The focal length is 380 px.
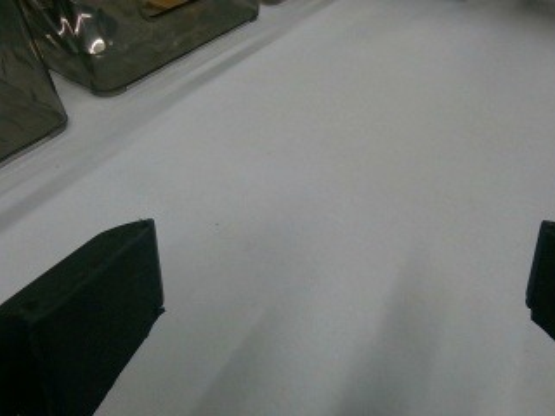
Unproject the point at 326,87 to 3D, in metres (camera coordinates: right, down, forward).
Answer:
(0.032, -0.077, 0.240)

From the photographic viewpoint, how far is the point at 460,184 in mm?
189

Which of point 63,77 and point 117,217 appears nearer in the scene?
point 117,217

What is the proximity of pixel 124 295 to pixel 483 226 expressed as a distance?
0.16 m

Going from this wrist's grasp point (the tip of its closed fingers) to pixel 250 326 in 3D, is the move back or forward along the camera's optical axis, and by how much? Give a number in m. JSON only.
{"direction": "forward", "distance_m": 0.024}

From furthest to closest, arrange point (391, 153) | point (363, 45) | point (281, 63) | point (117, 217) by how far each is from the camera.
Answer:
point (363, 45) → point (281, 63) → point (391, 153) → point (117, 217)

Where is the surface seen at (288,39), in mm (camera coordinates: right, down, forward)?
(9, -125, 279)

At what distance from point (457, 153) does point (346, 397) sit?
149 millimetres

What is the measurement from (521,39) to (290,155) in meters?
0.27

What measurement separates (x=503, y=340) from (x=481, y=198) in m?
0.08

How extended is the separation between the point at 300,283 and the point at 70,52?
16.9 cm

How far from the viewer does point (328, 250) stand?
0.522 feet

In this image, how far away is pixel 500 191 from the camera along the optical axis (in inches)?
7.40

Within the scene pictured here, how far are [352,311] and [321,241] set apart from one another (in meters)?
0.03

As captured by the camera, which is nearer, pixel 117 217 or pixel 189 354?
pixel 189 354

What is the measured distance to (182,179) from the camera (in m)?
0.18

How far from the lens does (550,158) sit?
0.21 meters

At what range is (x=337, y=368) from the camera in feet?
0.42

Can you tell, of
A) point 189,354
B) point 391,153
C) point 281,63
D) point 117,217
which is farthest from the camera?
point 281,63

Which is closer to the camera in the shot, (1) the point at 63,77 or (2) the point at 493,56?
(1) the point at 63,77

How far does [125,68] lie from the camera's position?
21.2cm

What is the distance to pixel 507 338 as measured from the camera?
13.6 centimetres

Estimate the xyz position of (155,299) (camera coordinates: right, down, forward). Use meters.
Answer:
(-0.026, 0.020, 0.083)

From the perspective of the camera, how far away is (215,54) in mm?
256

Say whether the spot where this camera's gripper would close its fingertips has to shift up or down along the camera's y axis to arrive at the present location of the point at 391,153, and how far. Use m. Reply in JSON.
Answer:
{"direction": "up", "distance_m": 0.038}

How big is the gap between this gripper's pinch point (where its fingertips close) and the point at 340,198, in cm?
6.8

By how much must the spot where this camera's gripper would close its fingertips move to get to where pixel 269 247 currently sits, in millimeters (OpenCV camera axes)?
(-23, 9, 47)
